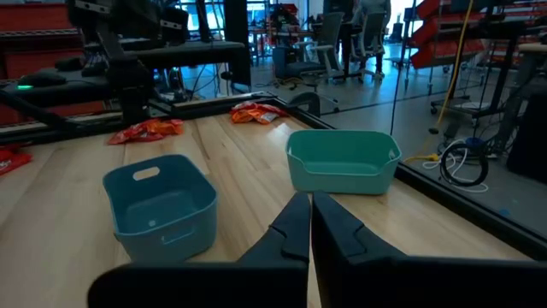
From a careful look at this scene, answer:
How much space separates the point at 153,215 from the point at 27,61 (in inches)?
100.51

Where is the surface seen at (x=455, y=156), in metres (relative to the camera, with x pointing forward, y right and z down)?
(2.129, 1.376, 0.007)

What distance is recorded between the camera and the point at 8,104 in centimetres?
54.3

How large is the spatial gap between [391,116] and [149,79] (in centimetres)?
287.8

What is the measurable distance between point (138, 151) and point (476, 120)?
275.9cm

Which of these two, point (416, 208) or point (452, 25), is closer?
point (416, 208)

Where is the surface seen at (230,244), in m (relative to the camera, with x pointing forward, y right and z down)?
(0.309, -0.051, 0.098)

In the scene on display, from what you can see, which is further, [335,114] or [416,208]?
[335,114]

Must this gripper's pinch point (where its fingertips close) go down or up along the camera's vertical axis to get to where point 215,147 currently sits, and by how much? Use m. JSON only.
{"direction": "up", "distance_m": 0.035}

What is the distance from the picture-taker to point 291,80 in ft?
12.866

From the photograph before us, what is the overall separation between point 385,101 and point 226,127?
3.221 meters

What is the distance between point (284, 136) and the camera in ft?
1.922

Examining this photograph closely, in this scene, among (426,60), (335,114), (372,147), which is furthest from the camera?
(426,60)

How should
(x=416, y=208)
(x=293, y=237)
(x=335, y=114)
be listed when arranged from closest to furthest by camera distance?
(x=293, y=237)
(x=416, y=208)
(x=335, y=114)

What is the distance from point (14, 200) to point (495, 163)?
2.712 meters

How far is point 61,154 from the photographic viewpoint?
0.549 m

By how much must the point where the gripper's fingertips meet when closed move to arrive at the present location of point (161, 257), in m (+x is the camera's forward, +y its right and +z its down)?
(0.158, -0.121, 0.079)

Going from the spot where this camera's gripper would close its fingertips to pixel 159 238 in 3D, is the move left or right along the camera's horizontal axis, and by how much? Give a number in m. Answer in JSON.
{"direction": "left", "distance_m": 0.118}

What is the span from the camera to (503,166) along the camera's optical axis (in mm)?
2096

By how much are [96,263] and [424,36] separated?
401.8 cm

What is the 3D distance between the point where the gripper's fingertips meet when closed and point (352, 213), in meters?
0.260

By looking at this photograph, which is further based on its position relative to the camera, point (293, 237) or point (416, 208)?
point (416, 208)

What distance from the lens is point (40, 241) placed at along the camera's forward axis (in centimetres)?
32.5

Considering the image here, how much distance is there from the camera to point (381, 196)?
0.379 metres

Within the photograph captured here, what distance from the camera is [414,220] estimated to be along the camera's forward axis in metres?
0.332

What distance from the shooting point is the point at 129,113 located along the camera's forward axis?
0.651 meters

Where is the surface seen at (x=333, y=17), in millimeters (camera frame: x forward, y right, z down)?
(3284, 682, -1638)
